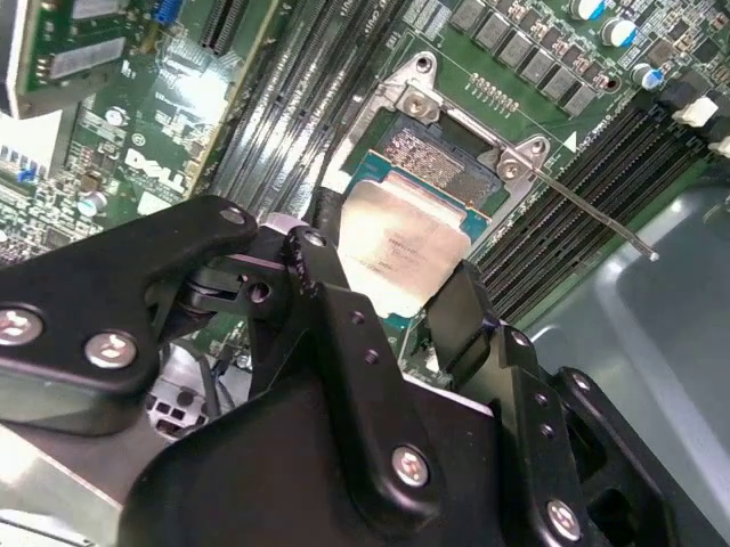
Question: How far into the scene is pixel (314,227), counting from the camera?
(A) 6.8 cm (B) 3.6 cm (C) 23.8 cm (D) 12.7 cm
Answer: D

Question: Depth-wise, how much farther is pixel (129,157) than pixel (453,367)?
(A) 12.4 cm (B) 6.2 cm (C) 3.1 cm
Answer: B

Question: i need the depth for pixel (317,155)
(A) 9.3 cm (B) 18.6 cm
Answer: B

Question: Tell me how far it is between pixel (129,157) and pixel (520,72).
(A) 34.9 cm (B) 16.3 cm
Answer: B

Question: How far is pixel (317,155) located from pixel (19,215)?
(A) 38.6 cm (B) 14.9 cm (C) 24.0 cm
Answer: B

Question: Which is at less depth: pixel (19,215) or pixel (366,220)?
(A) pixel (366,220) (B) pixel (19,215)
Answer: A

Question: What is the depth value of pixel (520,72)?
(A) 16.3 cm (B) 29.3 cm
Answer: A

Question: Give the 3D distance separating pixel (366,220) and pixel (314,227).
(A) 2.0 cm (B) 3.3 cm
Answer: A

